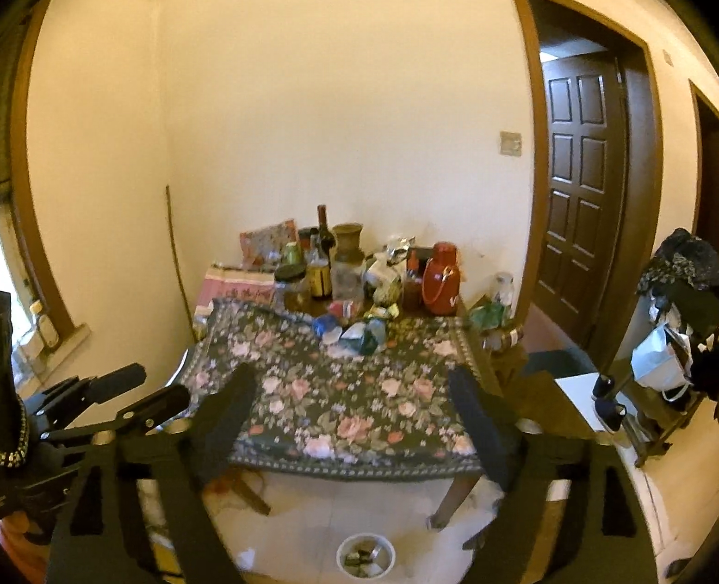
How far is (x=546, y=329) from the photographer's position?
68.26 inches

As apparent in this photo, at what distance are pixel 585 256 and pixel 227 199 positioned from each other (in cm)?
201.4

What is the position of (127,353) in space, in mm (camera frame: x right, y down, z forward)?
(-880, 233, 797)

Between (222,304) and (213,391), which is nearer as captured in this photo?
(213,391)

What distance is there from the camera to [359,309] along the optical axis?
0.784 meters

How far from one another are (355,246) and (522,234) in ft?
2.241

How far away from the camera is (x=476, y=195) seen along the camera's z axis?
92.4 centimetres

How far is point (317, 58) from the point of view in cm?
72.5

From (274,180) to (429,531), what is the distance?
4.708ft

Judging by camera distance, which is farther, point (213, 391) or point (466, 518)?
point (466, 518)

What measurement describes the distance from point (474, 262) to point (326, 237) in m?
0.579

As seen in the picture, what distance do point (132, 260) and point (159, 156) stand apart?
1.547 ft

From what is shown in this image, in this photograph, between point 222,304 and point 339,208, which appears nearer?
point 222,304

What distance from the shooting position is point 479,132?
0.812 meters

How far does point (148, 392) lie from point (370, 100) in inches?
55.26

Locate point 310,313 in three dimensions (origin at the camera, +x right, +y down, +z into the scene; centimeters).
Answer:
(-14.4, 6.2, 83.3)

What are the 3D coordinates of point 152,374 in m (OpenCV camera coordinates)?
(-0.863, 0.345, 0.928)

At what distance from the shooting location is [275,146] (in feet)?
2.932

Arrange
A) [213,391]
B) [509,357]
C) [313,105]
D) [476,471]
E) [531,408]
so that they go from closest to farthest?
[476,471] < [213,391] < [531,408] < [313,105] < [509,357]

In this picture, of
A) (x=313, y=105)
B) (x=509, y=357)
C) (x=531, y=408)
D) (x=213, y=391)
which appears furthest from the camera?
(x=509, y=357)

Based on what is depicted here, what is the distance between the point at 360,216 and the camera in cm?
100.3

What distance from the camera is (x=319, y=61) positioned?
2.402 ft

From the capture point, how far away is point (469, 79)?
71.9cm
